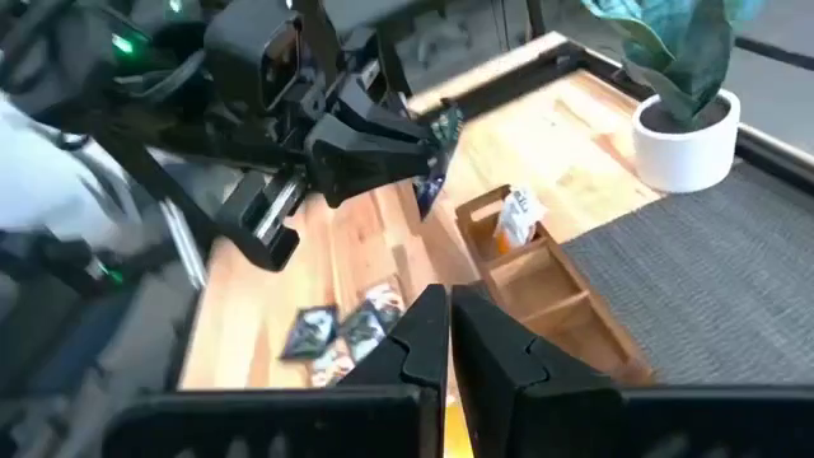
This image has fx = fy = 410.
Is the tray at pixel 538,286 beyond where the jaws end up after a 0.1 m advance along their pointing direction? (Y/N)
Y.

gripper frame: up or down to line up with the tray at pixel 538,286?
Down.

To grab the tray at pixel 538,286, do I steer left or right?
Right!

